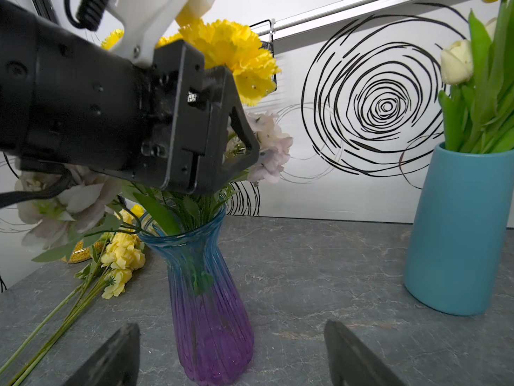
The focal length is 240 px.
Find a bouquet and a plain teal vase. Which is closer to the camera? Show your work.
Bouquet: at (500, 99), depth ≈ 22.4 cm
Plain teal vase: at (458, 234), depth ≈ 28.9 cm
Compare the depths: 22.4 < 28.9
Closer to the camera: bouquet
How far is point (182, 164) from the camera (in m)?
0.12
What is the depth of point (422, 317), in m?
0.34
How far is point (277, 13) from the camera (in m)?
0.50
